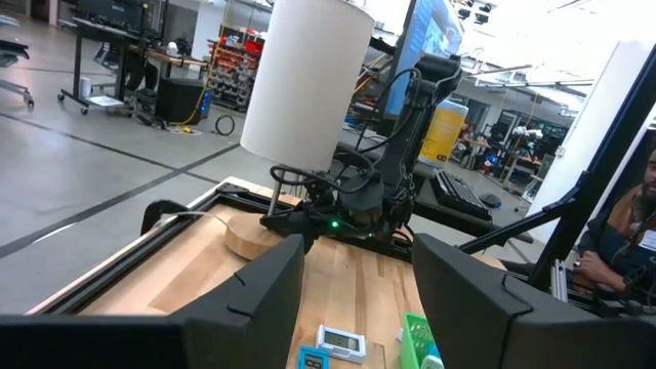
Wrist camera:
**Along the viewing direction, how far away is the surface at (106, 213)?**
~2.00 m

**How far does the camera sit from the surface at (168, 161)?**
~3.02 m

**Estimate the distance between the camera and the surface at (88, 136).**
~3.00 m

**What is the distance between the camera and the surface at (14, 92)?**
~3.28 m

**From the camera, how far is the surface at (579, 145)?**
~3.48 m

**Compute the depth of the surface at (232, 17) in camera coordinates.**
~4.50 m

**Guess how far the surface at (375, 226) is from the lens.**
~0.55 m

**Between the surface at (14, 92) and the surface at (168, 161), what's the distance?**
~1.82 m

